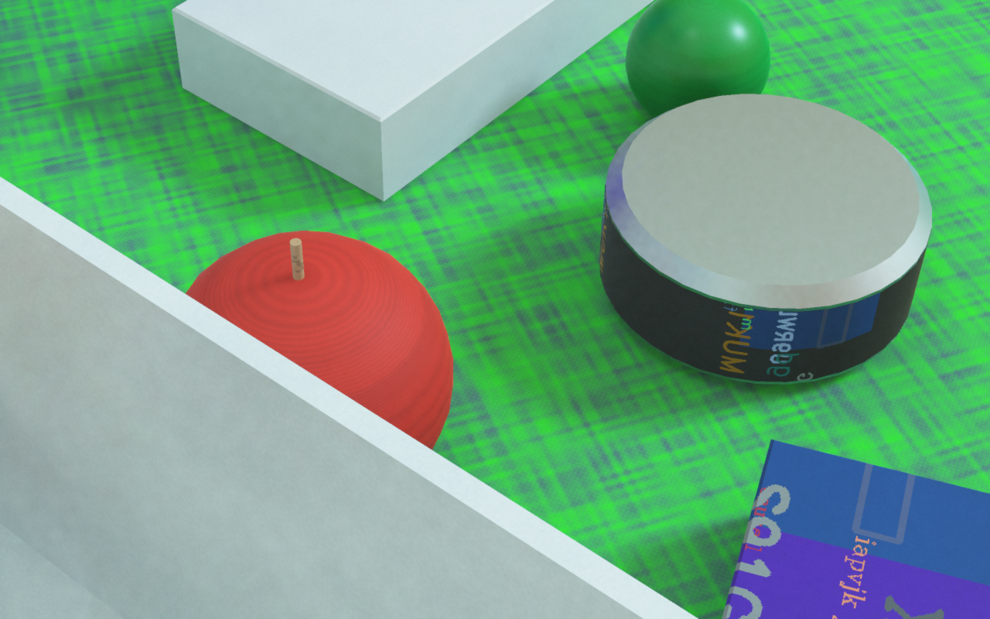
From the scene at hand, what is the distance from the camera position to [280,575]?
0.991 ft

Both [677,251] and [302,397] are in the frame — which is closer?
[302,397]

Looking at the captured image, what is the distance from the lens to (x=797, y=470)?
1.217 ft

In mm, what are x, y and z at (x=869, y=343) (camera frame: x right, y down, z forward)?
(96, 9, 423)

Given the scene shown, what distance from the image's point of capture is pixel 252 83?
487 millimetres

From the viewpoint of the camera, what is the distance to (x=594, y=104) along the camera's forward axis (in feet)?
1.68

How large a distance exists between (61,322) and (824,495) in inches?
6.65

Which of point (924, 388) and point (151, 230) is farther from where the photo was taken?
point (151, 230)

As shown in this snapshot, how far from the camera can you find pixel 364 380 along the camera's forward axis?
35.5 cm

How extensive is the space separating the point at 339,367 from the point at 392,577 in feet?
0.29

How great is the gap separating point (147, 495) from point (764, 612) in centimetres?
12.8

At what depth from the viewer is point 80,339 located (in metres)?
0.30

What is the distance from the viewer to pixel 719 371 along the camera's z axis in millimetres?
423

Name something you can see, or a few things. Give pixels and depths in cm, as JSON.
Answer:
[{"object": "ball", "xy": [695, 53], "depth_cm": 47.2}]

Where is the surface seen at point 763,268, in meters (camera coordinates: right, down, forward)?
(0.066, -0.010, 0.408)

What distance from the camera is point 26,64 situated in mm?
521
